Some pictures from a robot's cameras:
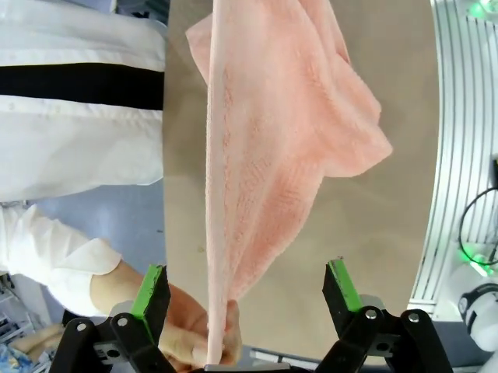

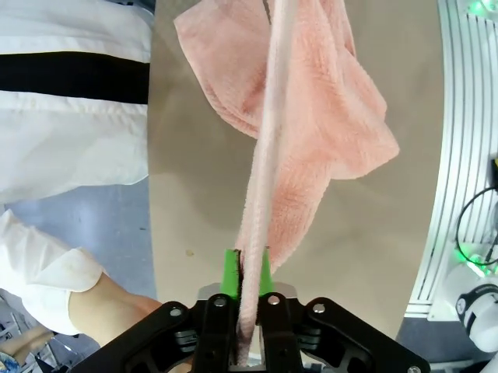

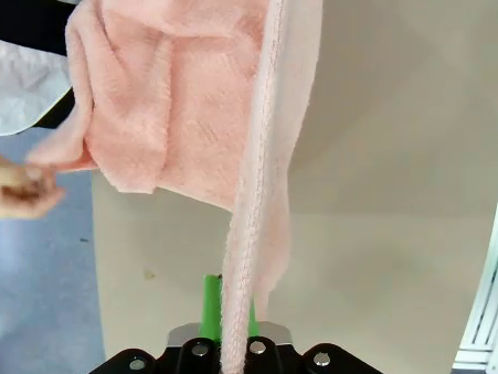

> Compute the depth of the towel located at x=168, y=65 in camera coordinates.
approximately 19.6 in
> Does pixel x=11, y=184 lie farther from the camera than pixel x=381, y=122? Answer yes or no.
no
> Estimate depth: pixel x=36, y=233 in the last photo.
approximately 70.2 in
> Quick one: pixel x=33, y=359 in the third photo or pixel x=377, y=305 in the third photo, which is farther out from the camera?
pixel x=33, y=359 in the third photo
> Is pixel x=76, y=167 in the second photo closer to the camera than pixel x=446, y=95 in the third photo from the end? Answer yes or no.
yes
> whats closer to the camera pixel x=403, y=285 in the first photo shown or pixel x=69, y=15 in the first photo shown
pixel x=69, y=15 in the first photo shown
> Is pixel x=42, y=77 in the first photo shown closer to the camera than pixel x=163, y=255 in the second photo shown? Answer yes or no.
yes
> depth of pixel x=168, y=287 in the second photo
approximately 25.8 in
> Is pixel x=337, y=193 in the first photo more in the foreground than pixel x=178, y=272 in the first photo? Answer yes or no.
yes
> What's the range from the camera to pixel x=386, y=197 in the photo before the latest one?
approximately 18.9 in
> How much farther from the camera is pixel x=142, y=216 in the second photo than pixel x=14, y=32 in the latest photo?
50.8 in
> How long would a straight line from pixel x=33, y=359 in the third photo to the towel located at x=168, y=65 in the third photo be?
approximately 89.6 in
